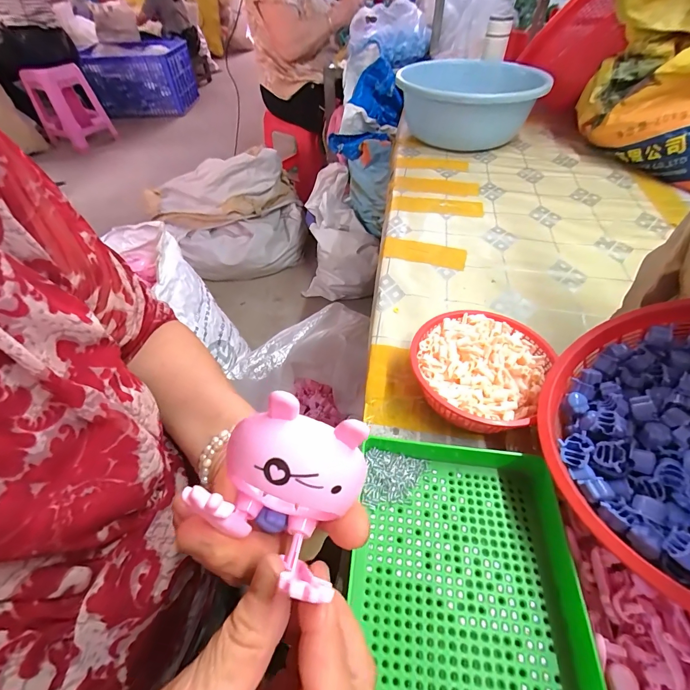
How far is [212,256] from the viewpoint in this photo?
1.362 m

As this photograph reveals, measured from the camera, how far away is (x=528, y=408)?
313mm

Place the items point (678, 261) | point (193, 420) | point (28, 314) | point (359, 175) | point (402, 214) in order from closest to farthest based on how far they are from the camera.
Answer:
point (28, 314) < point (193, 420) < point (678, 261) < point (402, 214) < point (359, 175)

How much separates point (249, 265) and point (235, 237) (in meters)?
0.137

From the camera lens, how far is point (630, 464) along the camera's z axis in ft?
0.788

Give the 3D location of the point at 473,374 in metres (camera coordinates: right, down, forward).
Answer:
(0.124, 0.029, 0.330)

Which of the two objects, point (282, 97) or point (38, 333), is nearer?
point (38, 333)

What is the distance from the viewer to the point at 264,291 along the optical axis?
56.83 inches

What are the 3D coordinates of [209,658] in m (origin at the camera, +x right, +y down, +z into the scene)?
(-0.049, 0.114, 0.124)

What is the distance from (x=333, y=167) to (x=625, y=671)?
1.460 meters

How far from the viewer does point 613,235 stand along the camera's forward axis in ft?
1.790

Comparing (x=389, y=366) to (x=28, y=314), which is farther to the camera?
(x=389, y=366)

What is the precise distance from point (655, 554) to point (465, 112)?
79.8 cm

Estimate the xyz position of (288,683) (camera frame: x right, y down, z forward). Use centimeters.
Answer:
(-2.7, 16.2, 16.4)

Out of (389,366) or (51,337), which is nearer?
(51,337)

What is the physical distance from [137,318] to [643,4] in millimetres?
1015

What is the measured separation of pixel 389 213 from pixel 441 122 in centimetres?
36.1

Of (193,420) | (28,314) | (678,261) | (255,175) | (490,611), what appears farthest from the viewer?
(255,175)

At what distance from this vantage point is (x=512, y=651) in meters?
0.218

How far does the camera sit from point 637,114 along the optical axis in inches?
25.86

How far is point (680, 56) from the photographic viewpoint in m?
0.579

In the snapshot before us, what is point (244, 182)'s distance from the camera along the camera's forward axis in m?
1.389
